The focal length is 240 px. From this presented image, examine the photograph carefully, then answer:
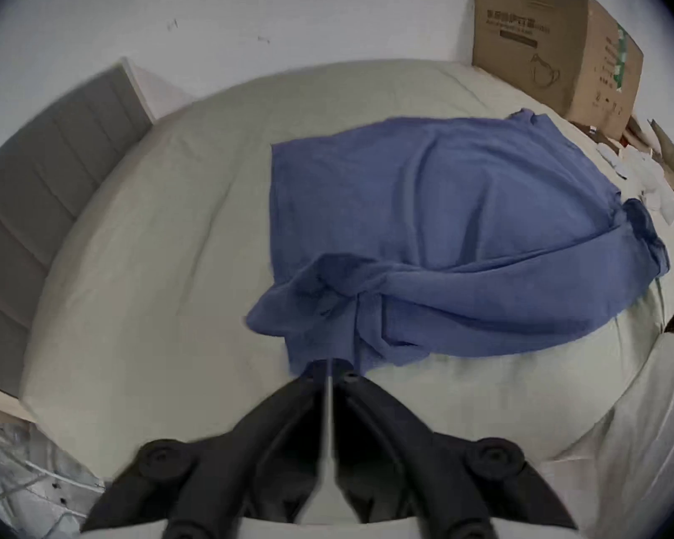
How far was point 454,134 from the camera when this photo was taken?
312 mm

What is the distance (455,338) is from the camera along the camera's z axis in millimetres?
146

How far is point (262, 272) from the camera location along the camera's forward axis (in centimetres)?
20.6

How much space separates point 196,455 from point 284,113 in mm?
530

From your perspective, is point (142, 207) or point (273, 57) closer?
point (142, 207)

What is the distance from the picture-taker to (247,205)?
0.260 metres

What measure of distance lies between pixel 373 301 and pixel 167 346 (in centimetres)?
18.4

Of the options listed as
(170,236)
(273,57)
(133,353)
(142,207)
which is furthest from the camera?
(273,57)

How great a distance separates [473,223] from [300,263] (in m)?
0.174

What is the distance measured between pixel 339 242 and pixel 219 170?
24.5 centimetres

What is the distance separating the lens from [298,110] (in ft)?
1.365

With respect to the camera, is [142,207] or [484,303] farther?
[142,207]

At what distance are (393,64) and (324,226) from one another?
2.781ft

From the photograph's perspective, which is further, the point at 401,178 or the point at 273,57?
the point at 273,57

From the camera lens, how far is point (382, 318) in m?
0.160

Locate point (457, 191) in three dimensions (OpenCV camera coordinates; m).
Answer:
(0.138, -0.088, 0.240)

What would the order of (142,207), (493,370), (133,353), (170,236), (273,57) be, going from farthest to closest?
(273,57), (142,207), (170,236), (133,353), (493,370)

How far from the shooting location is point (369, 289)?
16.9cm

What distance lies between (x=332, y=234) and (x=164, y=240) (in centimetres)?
21.3

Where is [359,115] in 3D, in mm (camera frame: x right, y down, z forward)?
(43, -275, 369)

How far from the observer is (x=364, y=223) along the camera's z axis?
22.5 cm

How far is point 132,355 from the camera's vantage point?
168 millimetres

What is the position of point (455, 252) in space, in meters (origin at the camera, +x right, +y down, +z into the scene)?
(0.106, -0.015, 0.196)
